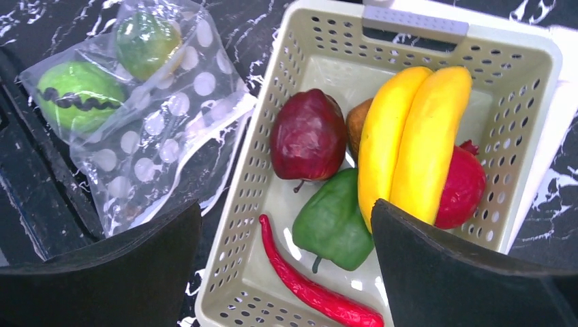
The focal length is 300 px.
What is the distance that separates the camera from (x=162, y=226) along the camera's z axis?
104 millimetres

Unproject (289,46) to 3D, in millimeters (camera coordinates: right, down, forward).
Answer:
(0, -108, 266)

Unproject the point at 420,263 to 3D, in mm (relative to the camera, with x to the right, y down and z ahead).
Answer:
(41, 31, 93)

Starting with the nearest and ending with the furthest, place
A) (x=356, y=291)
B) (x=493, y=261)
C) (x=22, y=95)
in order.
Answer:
(x=493, y=261) < (x=356, y=291) < (x=22, y=95)

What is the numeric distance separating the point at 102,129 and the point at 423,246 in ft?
1.197

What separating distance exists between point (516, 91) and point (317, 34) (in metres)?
0.179

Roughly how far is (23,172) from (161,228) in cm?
45.7

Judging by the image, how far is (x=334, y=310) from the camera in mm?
276

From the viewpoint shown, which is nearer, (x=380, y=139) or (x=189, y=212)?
(x=189, y=212)

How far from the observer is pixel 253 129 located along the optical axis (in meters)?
0.251

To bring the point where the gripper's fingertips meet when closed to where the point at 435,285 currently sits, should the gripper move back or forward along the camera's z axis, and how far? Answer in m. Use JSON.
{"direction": "back", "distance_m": 0.065}

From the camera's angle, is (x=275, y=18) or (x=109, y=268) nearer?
(x=109, y=268)

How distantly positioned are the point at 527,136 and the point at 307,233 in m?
0.178

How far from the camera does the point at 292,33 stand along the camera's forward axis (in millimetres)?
266

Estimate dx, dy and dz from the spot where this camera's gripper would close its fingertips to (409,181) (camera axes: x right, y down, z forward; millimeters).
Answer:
(92, -7, 58)

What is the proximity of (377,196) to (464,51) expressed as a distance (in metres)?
0.140

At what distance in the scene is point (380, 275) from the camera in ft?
0.974

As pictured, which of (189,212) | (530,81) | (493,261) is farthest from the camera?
(530,81)

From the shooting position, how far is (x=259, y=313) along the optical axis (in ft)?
0.908

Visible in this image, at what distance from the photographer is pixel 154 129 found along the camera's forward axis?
1.212ft

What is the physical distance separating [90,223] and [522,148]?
475mm

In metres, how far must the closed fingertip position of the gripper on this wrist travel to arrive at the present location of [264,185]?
0.165

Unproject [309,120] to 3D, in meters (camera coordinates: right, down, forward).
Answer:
(0.017, -0.039, 0.251)

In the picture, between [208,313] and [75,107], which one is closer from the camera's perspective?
[208,313]

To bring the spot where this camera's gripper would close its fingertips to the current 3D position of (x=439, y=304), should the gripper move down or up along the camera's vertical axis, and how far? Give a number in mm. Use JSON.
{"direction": "down", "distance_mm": 21}

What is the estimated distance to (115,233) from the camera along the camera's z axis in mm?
372

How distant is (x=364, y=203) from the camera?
0.235 metres
